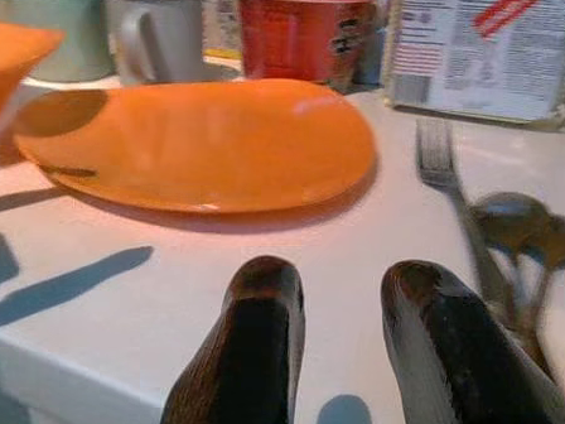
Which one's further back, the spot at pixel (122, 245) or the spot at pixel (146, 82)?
spot at pixel (146, 82)
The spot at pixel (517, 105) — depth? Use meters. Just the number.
0.42
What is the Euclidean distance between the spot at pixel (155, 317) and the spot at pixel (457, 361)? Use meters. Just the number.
0.16
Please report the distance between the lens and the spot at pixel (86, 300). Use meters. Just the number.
0.21
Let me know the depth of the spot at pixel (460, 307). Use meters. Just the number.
0.08
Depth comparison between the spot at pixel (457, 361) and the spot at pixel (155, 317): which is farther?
spot at pixel (155, 317)
